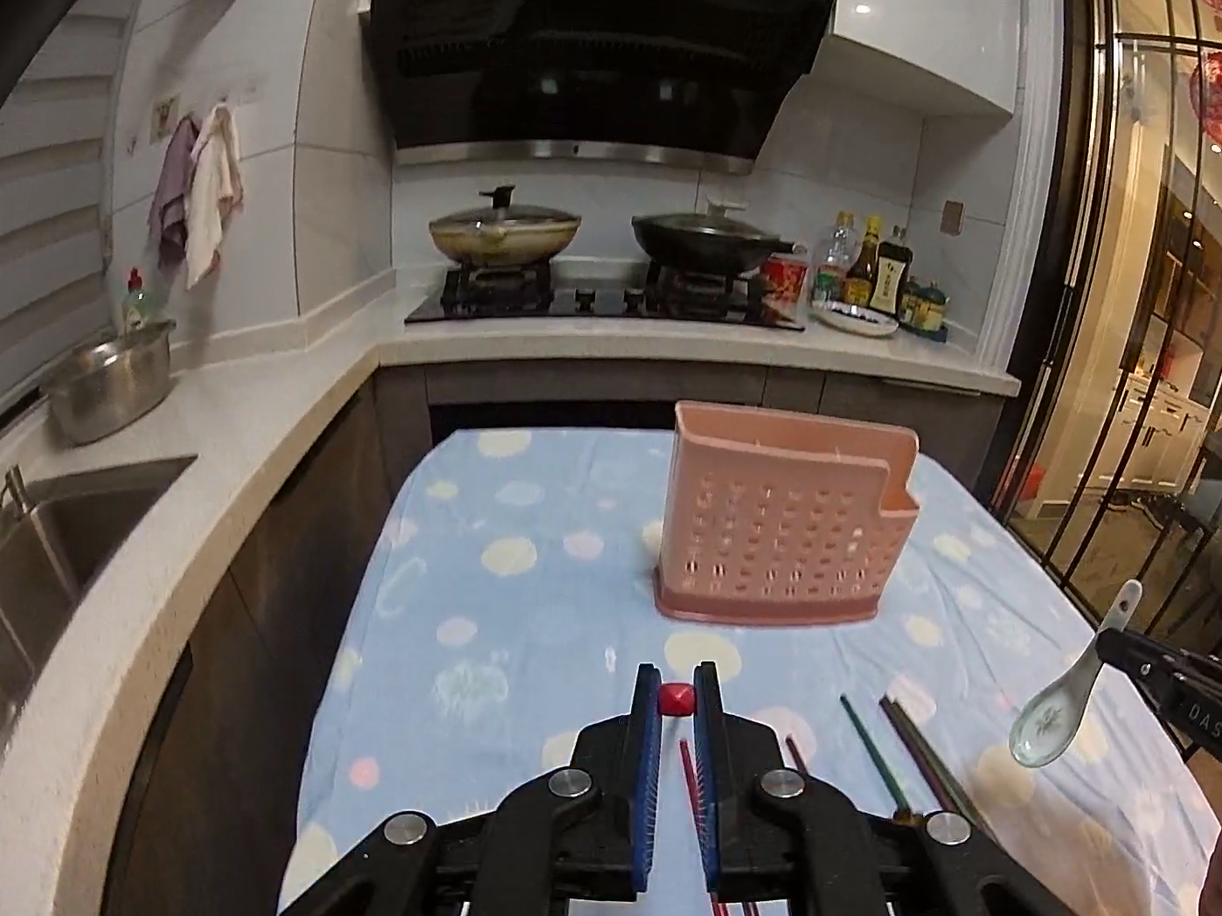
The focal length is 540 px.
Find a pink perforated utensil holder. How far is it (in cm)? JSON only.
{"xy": [785, 518], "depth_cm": 35.0}
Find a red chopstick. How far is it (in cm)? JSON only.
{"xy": [675, 700], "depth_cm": 12.5}
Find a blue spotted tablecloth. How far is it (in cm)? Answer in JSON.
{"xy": [517, 600], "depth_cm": 39.1}
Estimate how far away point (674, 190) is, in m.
1.180
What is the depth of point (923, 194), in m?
1.219
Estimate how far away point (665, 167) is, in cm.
113.7
